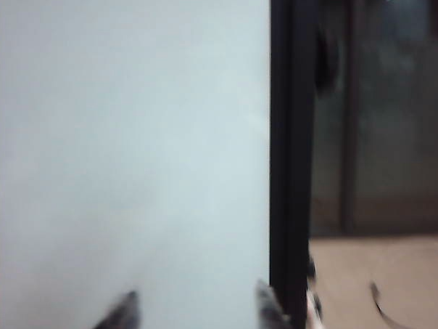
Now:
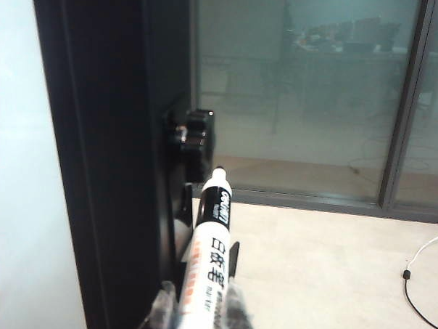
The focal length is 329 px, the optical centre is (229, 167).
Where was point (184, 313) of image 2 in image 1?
moved
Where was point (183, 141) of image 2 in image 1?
moved
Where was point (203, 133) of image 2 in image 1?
moved
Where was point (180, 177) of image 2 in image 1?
moved
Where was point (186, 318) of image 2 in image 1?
moved
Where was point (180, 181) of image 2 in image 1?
moved
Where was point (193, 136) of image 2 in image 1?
moved
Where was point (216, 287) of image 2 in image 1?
moved
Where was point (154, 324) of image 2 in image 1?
on the gripper
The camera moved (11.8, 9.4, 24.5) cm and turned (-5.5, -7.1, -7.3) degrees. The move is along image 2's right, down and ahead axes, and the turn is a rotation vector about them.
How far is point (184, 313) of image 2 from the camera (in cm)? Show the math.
Match in image 1: it moved, so can't triangulate
Depth ~ 8.8 cm
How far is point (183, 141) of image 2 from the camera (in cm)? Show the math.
Match in image 1: it moved, so can't triangulate
Depth ~ 8.7 cm
